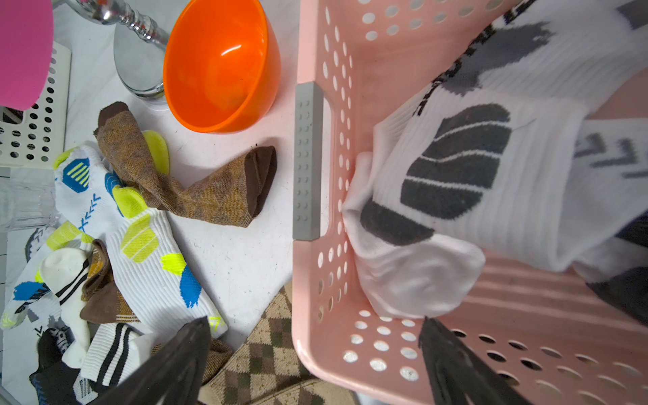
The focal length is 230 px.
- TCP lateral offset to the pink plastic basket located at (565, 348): 5.7 inches to the right
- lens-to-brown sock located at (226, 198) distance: 8.4 inches
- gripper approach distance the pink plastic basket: 0.8 inches
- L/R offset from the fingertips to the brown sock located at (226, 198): 3.3 inches to the left
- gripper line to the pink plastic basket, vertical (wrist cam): 1.6 inches down
